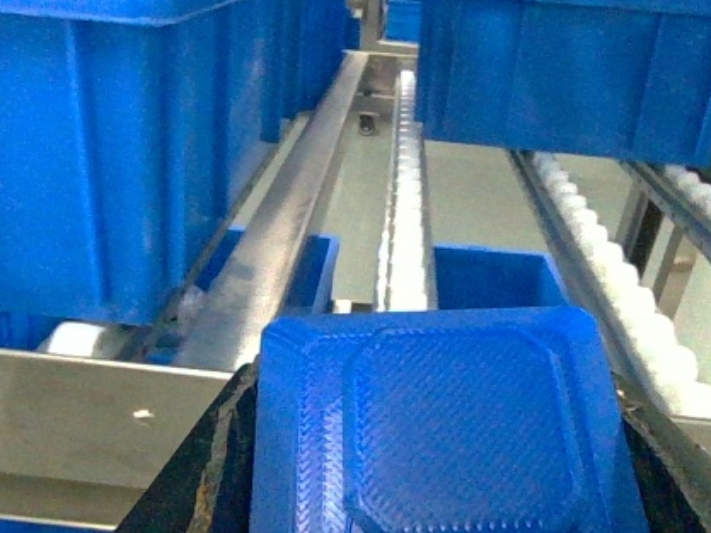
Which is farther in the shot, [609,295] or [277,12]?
[277,12]

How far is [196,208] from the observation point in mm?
416

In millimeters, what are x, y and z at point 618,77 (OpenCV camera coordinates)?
(274, -198, 707)

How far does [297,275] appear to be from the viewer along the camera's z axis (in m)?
0.44

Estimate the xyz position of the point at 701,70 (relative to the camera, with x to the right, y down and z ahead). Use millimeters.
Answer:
(355, -202, 691)

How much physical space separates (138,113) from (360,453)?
0.27 metres

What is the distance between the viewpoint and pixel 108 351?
0.36 meters

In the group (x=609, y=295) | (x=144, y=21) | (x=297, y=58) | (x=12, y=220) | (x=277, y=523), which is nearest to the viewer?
(x=277, y=523)

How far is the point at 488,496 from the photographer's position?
71 millimetres

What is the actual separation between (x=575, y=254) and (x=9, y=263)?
15.71 inches

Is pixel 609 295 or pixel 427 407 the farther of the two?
pixel 609 295

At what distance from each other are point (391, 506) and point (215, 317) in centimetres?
29.9

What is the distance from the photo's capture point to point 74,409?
30.7cm

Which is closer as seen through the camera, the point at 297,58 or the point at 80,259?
the point at 80,259

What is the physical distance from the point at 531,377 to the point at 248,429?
0.03 metres

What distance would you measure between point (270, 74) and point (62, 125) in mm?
313

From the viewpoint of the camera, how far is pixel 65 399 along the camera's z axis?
0.31 m

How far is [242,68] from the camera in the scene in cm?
50.5

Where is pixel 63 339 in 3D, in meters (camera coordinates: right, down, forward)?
(-0.148, 0.037, 0.356)

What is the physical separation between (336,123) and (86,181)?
43.9 cm

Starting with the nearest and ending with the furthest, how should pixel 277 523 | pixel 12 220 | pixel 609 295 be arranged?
pixel 277 523
pixel 12 220
pixel 609 295

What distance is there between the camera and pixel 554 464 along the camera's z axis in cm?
7.3

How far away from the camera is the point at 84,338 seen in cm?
36.3
